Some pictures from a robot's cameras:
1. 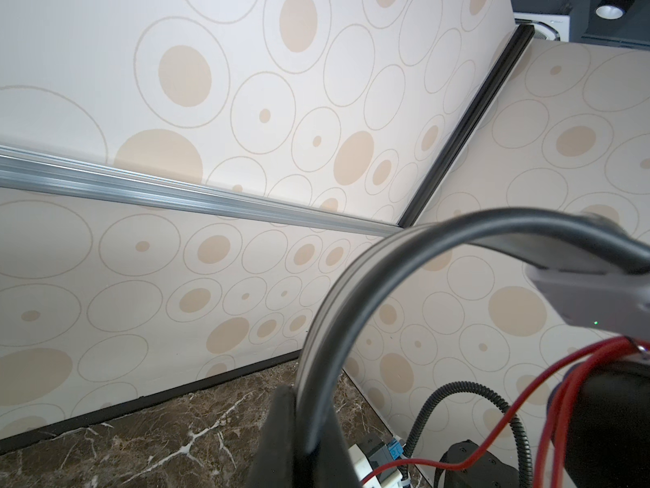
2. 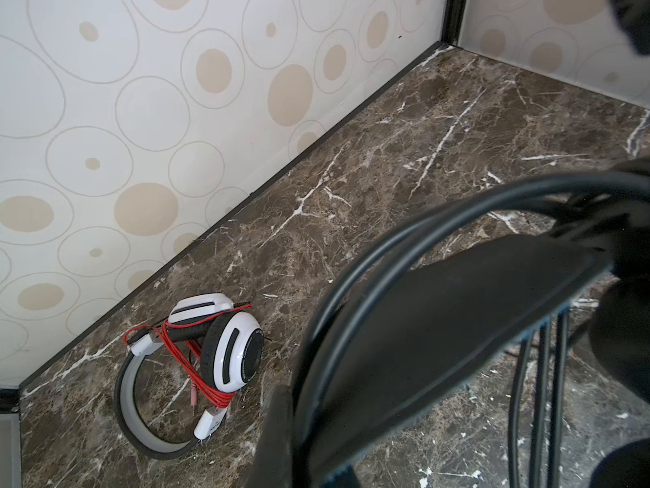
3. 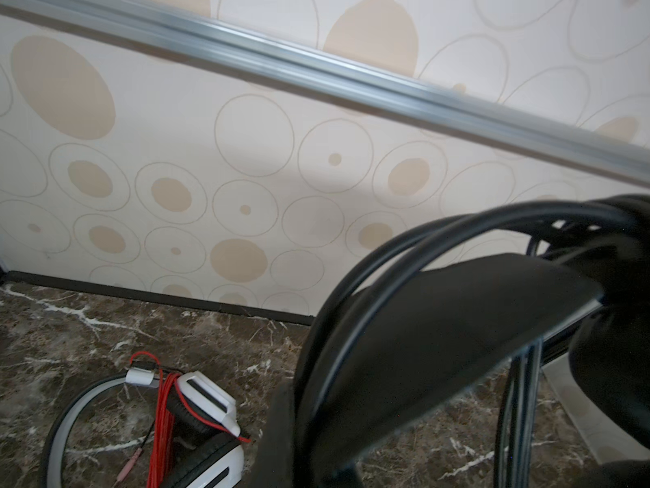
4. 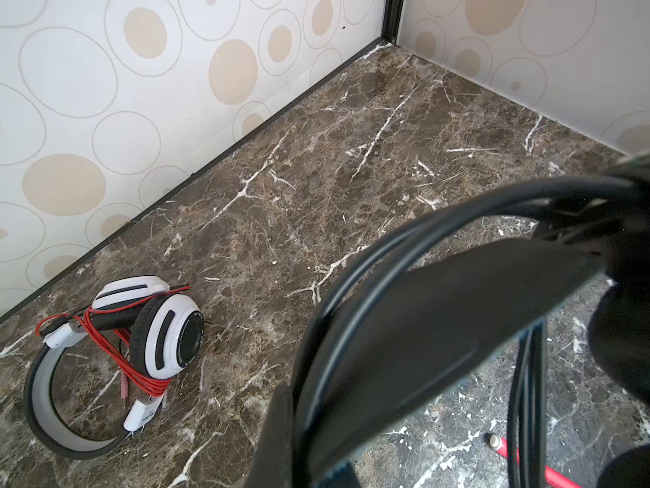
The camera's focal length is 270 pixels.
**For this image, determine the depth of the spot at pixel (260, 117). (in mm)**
592 mm

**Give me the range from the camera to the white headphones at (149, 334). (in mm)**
294 mm

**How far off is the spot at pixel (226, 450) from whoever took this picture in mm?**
328 mm

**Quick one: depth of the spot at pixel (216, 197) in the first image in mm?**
369 mm

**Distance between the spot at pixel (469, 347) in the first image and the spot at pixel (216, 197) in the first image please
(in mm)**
687 mm

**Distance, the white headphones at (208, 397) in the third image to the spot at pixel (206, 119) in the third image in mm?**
328 mm

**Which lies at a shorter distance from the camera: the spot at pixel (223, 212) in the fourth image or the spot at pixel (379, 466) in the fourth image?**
the spot at pixel (379, 466) in the fourth image

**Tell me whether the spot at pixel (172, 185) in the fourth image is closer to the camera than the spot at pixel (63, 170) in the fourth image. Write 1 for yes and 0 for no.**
0

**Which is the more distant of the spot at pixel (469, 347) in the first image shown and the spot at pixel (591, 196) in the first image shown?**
the spot at pixel (469, 347) in the first image shown

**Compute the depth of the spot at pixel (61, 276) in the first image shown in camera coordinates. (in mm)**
325 mm

